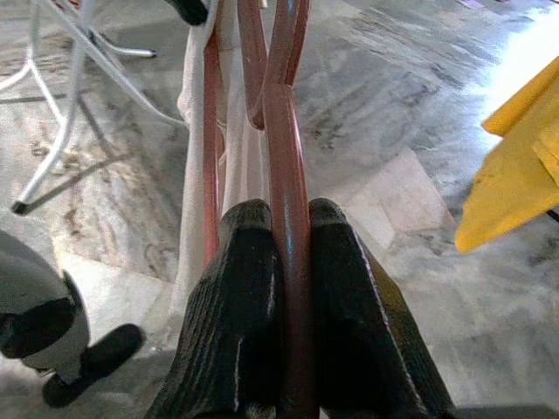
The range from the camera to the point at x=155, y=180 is 39.3 inches.
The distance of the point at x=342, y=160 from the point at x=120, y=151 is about 26.8 inches.
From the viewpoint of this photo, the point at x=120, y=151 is 41.1 inches away.
